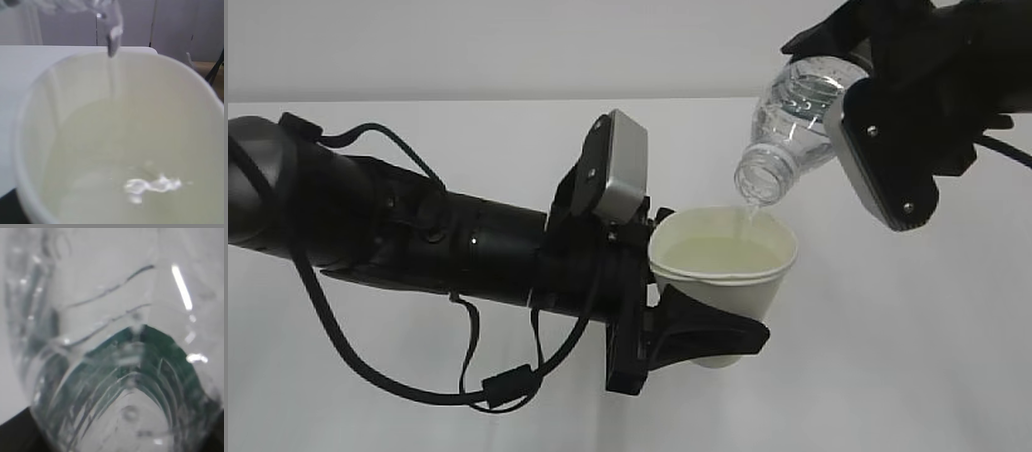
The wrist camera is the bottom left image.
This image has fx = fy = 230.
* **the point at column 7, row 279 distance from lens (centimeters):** 28.4
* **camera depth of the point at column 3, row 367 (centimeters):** 34.8
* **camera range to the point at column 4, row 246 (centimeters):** 26.2
